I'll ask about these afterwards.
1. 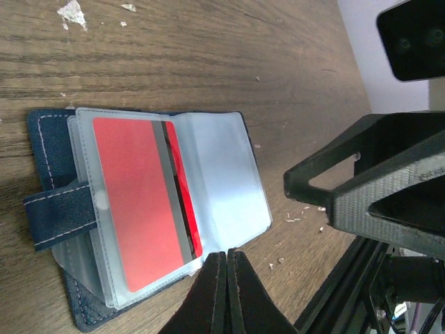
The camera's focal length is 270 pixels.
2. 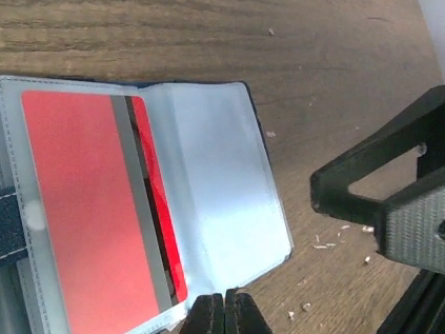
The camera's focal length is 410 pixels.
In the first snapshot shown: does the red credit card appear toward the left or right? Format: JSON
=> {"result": "left"}
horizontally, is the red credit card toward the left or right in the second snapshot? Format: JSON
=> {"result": "left"}
